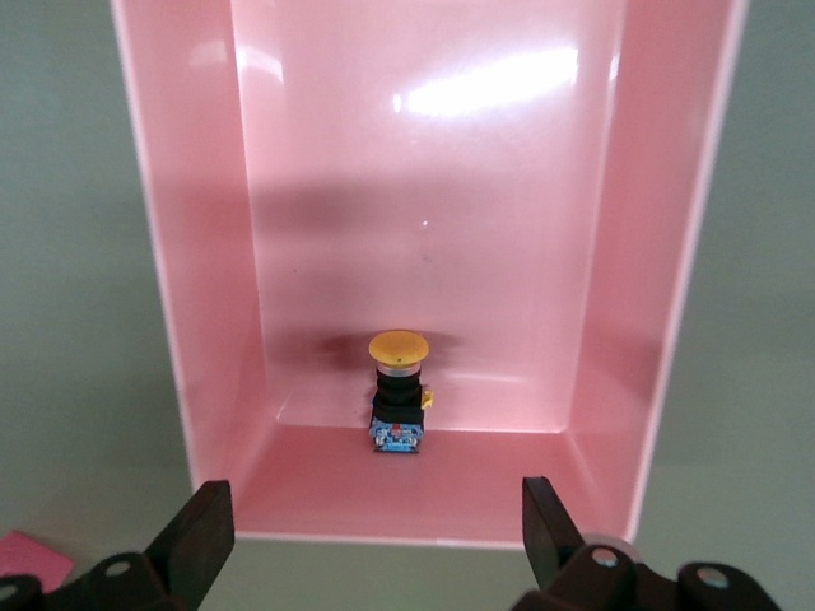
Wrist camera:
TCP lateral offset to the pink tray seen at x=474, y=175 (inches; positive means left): -2
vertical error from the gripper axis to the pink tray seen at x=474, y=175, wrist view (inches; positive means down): -5
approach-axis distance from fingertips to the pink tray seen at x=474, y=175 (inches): 6
